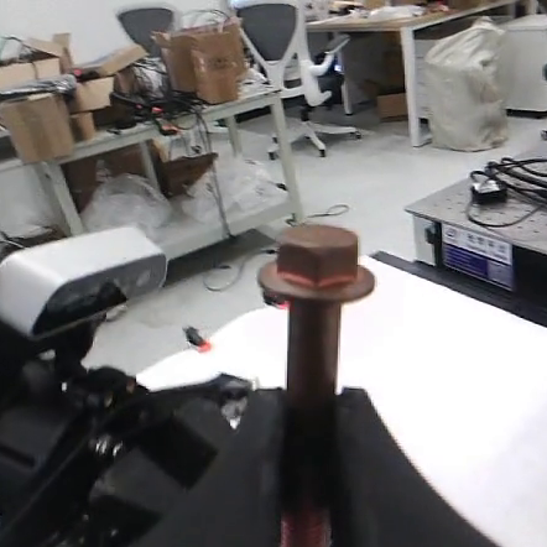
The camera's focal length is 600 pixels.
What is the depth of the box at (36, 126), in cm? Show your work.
True size: about 21.0 cm
Opposite edges: (29, 96), (44, 160)
Size in pixels = sqrt((44 - 29)^2 + (160 - 96)^2) = 66 px
Distance from the camera = focal length * true size / size in pixels = 600 * 21.0 / 66 = 190.9 cm
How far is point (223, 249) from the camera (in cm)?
282.8
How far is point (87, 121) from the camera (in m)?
2.206
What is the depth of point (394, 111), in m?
4.184
